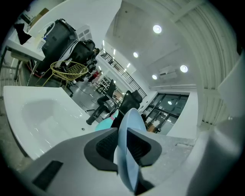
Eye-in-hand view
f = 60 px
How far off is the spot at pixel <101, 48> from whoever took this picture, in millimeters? 4810
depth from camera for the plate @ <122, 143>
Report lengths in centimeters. 8.4
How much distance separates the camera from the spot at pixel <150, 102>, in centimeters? 540.4
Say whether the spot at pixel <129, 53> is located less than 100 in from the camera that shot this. No
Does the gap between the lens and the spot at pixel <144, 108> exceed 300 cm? Yes
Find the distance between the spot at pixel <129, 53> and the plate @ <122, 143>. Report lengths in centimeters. 688.7
